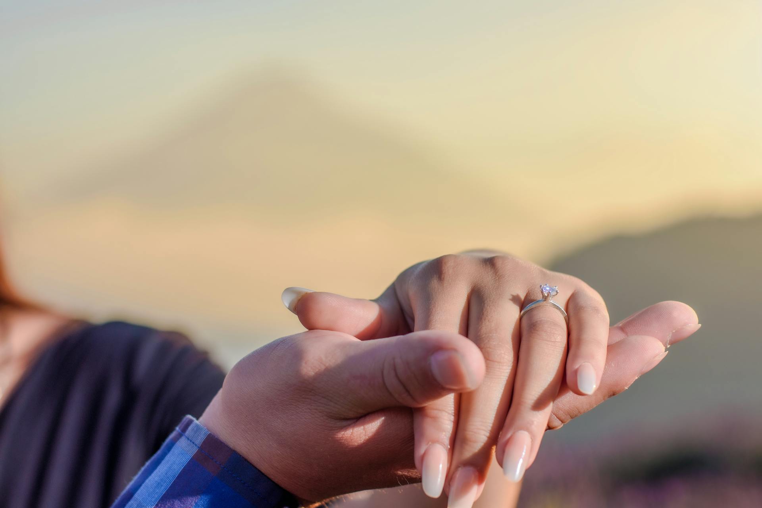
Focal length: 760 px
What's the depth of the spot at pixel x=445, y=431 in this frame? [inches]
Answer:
12 in or so.
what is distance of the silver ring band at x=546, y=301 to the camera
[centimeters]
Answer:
Depth: 34 cm.
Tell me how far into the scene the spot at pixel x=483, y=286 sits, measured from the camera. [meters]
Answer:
About 0.35 m from the camera.
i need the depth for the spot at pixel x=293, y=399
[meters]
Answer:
The camera is 0.31 m from the spot at pixel x=293, y=399.
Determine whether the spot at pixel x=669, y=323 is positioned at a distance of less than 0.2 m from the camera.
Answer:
No.
